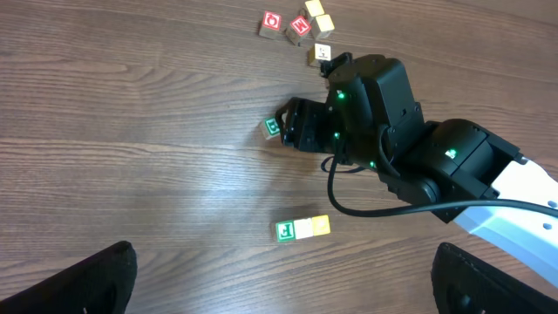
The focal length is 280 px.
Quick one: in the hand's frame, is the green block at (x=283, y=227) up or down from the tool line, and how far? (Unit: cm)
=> 22.0 cm down
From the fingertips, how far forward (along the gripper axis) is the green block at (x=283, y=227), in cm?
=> 27.9 cm
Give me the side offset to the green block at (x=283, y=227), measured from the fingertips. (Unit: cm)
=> 0.6 cm to the right
